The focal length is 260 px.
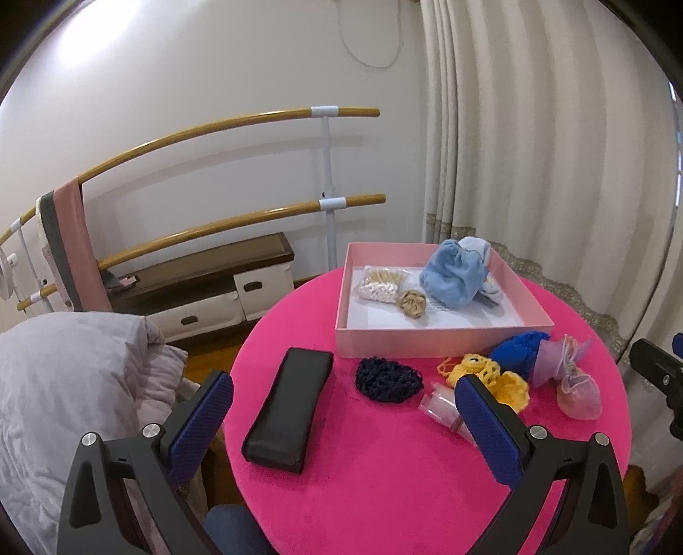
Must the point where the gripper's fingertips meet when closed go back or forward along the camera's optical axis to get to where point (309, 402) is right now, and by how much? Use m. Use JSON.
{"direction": "forward", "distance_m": 0.167}

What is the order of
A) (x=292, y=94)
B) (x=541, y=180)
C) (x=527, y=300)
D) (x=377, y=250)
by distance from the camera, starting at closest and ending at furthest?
(x=527, y=300) < (x=377, y=250) < (x=541, y=180) < (x=292, y=94)

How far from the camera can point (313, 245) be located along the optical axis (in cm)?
167.8

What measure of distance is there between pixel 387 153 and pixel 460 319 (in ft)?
4.629

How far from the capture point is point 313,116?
40.28 inches

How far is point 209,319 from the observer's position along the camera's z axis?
134.2cm

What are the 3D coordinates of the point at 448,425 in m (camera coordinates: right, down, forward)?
(0.119, 0.146, 0.262)

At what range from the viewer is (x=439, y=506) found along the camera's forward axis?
0.196 meters

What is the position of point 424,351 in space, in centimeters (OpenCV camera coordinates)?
(11.0, 7.5, 34.5)

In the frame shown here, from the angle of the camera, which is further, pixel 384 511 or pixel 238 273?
pixel 238 273

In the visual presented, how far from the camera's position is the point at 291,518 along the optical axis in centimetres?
19.5

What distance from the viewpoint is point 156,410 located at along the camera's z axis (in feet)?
1.713

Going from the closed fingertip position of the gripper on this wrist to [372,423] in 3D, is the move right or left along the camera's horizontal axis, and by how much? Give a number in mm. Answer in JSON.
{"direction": "right", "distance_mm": 36}

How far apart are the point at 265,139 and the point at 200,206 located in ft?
1.638

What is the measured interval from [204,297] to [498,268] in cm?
129.5

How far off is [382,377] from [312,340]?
13.5 cm

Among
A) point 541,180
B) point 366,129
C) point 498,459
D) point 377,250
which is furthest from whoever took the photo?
point 366,129

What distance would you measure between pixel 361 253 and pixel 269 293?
3.197 feet

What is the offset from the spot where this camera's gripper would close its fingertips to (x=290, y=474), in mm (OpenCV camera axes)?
(-54, 155, 107)

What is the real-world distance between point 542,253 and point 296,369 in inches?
47.50

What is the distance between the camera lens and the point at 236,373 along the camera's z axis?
0.354 meters

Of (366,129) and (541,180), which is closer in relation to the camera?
(541,180)

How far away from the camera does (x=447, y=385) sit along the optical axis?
12.51 inches

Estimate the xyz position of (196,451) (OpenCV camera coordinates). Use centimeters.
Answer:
(-4.9, 5.3, 7.1)

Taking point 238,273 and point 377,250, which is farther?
point 238,273

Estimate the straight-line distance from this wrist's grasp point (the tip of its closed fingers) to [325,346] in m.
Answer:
0.271

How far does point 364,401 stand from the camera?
313 millimetres
